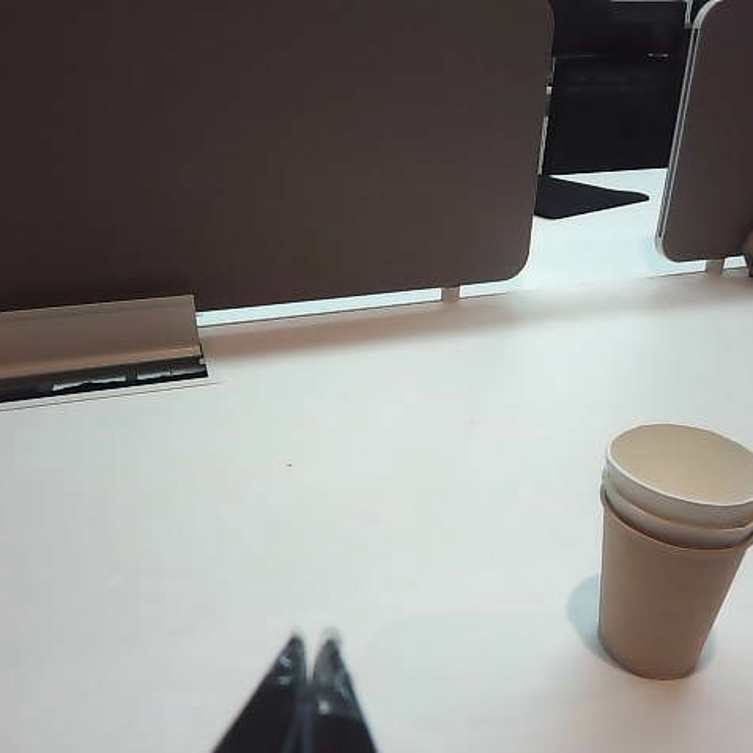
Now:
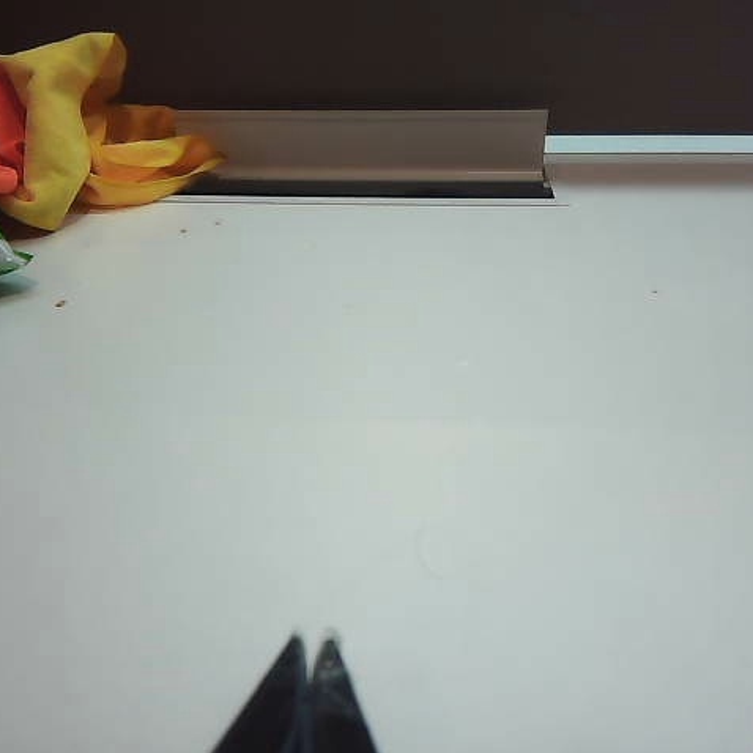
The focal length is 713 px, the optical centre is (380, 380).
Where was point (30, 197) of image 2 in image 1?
out of view
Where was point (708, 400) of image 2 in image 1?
[322, 572]
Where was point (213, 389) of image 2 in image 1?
out of view
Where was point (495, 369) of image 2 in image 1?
[142, 581]
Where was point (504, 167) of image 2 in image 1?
[164, 346]
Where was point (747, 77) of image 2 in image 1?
[355, 252]
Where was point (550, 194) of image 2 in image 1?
[205, 372]
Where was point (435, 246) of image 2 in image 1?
[91, 448]
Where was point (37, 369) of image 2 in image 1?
out of view
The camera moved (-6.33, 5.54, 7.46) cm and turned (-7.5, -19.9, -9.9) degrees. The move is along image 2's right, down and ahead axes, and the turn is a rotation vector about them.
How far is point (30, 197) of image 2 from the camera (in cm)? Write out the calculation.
Same point in image 1: out of view, so can't triangulate
Estimated depth ≈ 54.0 cm
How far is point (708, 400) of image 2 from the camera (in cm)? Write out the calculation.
Same point in image 1: (322, 572)
Lens distortion: small
Corrected for the turn = (322, 572) rotated by (7.5, 19.9, 9.9) degrees = (547, 487)
Disparity in x = 547 − 708 = -161 px
Pixels from centre = 547 − 380 = 167 px
Depth = (focal length × move right − pixels from centre × move ahead) ÷ disparity = (713 × (-6.33) − 167 × 7.46) ÷ (-161) = (-4513.29 − 1245.82) ÷ (-161) = -5759.11 ÷ (-161) = 35.8 cm
